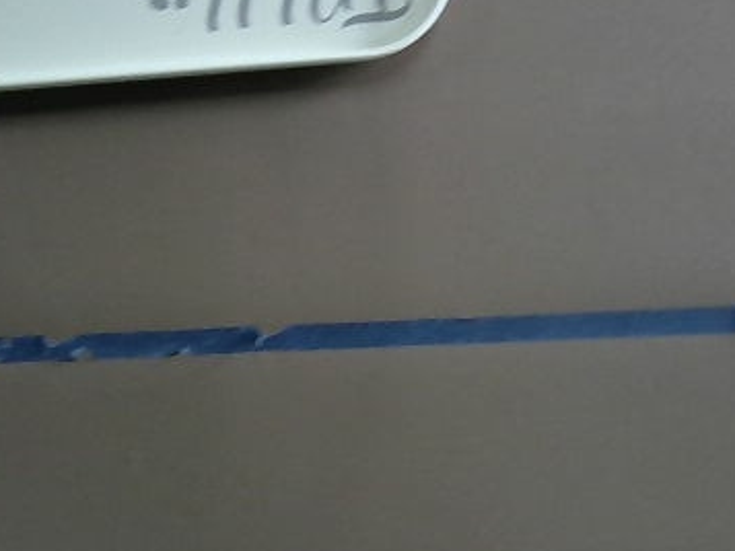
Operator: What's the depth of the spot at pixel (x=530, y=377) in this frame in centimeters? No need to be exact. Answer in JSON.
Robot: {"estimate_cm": 36}
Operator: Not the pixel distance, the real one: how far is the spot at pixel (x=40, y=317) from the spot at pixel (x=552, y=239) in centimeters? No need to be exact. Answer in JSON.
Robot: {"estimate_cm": 20}
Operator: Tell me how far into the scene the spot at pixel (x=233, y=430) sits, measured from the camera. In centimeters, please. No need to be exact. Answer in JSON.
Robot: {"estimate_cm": 35}
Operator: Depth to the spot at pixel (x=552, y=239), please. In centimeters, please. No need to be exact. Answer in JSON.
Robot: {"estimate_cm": 36}
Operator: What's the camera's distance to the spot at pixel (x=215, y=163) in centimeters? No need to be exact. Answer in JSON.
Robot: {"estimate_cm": 36}
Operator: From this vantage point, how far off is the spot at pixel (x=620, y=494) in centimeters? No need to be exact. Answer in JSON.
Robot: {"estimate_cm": 36}
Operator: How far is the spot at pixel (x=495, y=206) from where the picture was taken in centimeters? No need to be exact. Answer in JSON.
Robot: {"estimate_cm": 36}
